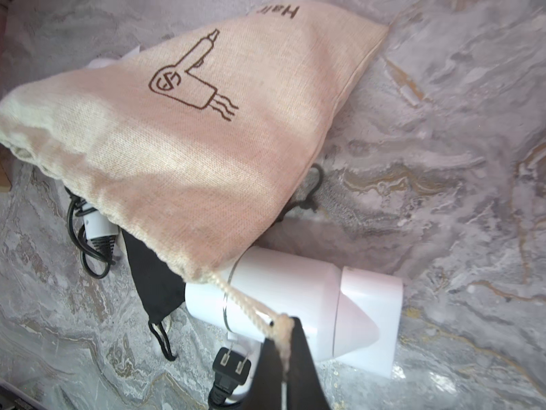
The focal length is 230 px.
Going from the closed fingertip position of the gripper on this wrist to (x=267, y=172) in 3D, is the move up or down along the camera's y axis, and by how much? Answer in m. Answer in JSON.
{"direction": "up", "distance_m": 0.070}

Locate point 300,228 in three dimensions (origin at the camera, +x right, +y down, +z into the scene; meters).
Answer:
(0.027, 0.021, 0.222)

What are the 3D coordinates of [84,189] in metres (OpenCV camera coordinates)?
(-0.127, -0.010, 0.160)

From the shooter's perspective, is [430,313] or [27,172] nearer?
[430,313]

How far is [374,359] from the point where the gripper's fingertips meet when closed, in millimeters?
101

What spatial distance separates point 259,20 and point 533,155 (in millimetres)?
231

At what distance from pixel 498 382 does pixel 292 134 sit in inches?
8.61

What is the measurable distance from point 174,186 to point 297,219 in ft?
0.378

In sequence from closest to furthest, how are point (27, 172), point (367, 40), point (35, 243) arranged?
point (367, 40)
point (35, 243)
point (27, 172)

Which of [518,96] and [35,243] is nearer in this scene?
[518,96]

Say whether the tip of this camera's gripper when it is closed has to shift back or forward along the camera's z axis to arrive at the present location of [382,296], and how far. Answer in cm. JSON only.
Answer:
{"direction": "forward", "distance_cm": 5.0}

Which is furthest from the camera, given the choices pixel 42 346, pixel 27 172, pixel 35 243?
pixel 27 172

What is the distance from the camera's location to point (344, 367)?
0.199 m

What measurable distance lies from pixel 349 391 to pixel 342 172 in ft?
0.579

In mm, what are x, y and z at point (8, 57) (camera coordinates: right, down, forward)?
(-566, -293, 508)

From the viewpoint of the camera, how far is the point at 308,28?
183 mm

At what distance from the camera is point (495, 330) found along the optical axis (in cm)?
15.9

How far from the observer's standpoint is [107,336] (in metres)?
0.324

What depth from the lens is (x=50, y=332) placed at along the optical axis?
1.237ft

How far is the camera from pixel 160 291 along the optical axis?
0.831ft

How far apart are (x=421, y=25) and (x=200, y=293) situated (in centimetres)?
27.7

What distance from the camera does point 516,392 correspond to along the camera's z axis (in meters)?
0.153

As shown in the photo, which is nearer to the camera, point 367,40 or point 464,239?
point 464,239

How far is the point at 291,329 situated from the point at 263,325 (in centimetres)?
1.1

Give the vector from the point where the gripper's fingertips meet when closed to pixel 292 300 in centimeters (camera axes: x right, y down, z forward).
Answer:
(0.9, 1.0, 6.0)

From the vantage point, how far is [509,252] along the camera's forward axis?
0.158 metres

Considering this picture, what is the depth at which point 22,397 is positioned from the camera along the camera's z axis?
396 millimetres
